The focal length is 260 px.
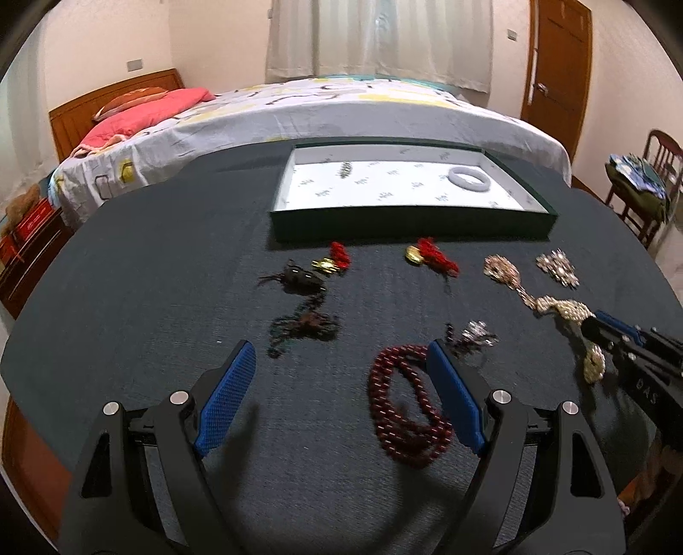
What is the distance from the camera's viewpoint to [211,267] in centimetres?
22.5

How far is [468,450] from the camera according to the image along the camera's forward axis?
0.113 metres

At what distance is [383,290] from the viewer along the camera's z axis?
202 millimetres

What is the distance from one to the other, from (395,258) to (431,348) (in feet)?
0.421

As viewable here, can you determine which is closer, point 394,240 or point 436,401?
point 436,401

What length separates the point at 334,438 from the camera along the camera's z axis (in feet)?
0.411

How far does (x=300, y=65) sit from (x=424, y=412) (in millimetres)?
2082

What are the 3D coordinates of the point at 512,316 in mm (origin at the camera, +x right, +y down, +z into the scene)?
(136, 33, 178)

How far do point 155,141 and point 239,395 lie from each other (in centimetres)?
83.5

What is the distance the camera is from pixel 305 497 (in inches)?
3.93

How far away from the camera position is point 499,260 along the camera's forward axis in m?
0.216

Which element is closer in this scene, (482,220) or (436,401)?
(436,401)

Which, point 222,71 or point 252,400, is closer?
point 252,400

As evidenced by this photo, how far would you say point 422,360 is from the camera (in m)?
0.157

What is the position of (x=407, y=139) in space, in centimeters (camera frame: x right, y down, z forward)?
(14.8, -31.0, 52.9)

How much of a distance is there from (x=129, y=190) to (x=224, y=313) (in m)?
0.819

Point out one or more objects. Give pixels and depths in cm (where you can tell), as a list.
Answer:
- dark red bead bracelet [404,410]
- bed [299,110]: 54.0 cm
- pale bangle [468,176]
- shallow green tray [410,223]: 23.7 cm
- silver ornament [476,333]: 15.8 cm

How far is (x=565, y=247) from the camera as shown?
241 mm
